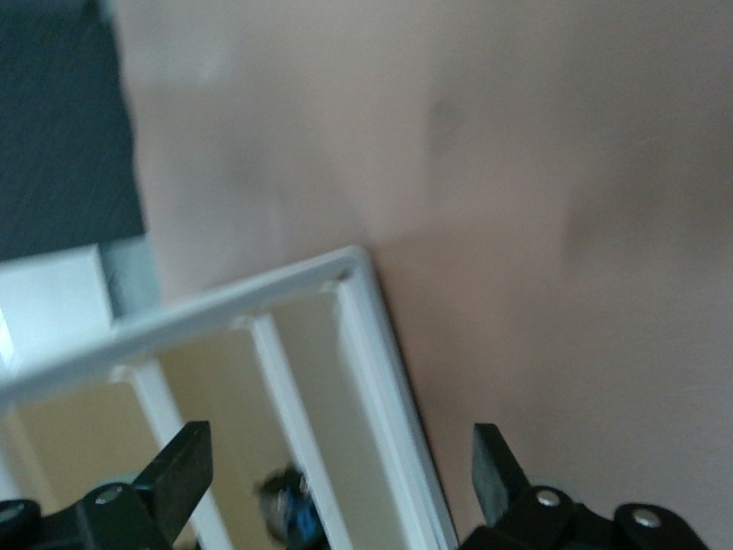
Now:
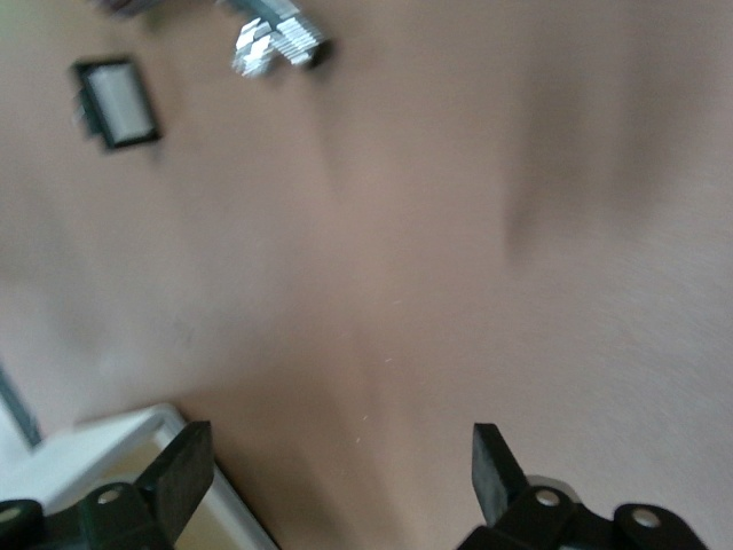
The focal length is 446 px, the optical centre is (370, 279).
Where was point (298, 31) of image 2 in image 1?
out of view
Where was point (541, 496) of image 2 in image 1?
on the gripper
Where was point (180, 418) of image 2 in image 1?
[372, 273]
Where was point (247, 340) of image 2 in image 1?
[607, 104]
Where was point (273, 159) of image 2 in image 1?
out of view
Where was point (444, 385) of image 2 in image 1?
out of view
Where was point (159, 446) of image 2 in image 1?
[341, 297]
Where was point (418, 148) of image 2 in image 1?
out of view
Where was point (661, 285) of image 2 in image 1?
out of view
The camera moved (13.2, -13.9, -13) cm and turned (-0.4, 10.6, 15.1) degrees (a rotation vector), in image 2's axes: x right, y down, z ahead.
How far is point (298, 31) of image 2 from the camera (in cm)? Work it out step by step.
Match in image 1: out of view, so can't triangulate
Depth: about 18.9 cm
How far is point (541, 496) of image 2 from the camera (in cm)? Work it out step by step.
Match in image 1: it moves with the camera, so can't triangulate
Depth: about 10.5 cm
